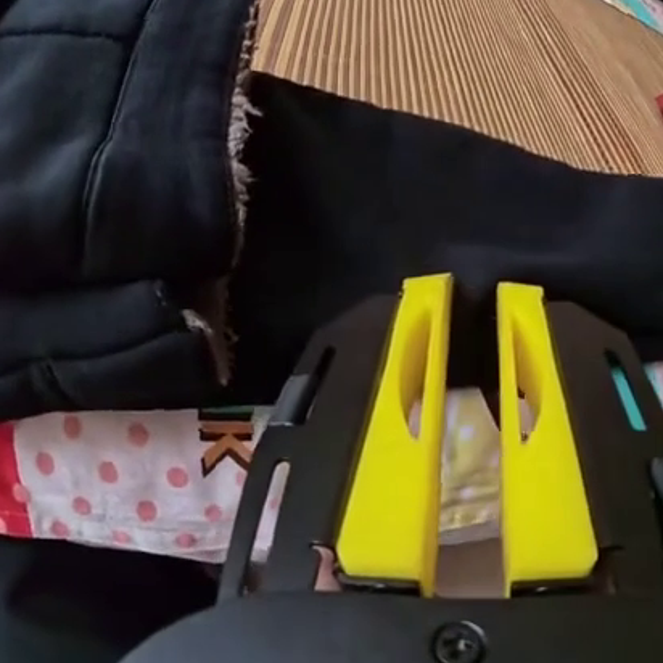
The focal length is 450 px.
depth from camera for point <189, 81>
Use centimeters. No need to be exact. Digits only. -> 18
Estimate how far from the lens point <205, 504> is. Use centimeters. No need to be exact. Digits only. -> 20
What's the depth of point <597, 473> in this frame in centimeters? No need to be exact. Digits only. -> 7
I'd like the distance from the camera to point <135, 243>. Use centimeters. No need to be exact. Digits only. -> 15
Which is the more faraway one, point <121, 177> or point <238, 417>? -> point <238, 417>
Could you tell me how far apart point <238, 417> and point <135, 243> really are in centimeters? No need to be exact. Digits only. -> 9
